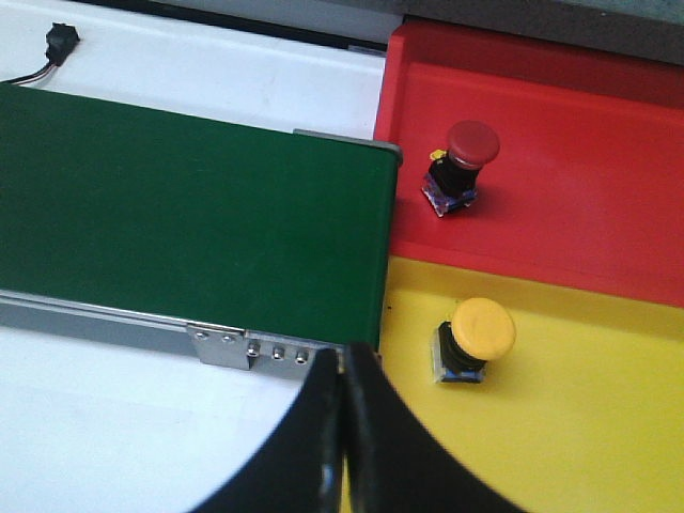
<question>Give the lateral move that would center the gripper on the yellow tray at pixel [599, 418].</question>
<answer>The left-right offset of the yellow tray at pixel [599, 418] with respect to the end effector is 17.2 cm right.</answer>
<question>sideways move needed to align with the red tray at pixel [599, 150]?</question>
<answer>The horizontal offset in the image from the tool tip to the red tray at pixel [599, 150] is 23.0 cm right.</answer>
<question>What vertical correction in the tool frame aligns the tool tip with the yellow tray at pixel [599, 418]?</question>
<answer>In end-effector coordinates, the vertical delta from the gripper's pointing axis to the yellow tray at pixel [599, 418] is 16.6 cm down.</answer>
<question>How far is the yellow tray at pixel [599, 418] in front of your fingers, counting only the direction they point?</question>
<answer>Projected onto the approach axis, the distance from the fingertips to the yellow tray at pixel [599, 418] comes to 19.9 cm.</answer>
